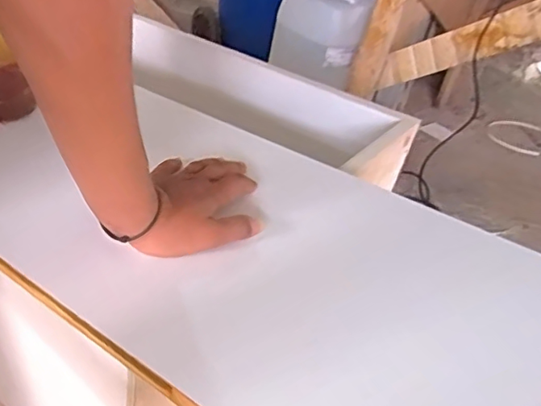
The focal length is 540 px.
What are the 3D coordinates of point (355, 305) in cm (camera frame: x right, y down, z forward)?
(6.3, 8.5, 45.7)

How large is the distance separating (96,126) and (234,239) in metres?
0.158

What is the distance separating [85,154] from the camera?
35.8 centimetres

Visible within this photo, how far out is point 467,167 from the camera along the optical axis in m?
2.042

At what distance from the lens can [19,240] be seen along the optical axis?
16.22 inches

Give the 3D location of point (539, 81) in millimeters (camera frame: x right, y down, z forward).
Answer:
(931, -427, 2290)

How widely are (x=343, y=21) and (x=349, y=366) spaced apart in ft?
4.792

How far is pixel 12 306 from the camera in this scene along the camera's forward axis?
478 mm

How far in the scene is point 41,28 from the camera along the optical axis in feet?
0.925

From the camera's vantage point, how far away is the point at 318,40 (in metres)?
1.738

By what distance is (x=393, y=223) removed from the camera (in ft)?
1.768

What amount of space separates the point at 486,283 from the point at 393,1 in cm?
123.8

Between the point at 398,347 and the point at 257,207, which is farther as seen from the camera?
the point at 257,207

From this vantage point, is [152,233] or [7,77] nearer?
[152,233]

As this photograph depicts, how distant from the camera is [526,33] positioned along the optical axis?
1.456 m

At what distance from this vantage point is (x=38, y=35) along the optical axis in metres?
0.285

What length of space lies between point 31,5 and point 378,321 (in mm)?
340

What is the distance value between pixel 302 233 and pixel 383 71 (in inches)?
49.92

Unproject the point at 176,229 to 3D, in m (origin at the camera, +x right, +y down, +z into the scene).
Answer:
(-0.076, 0.022, 0.415)

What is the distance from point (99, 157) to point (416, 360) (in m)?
0.275
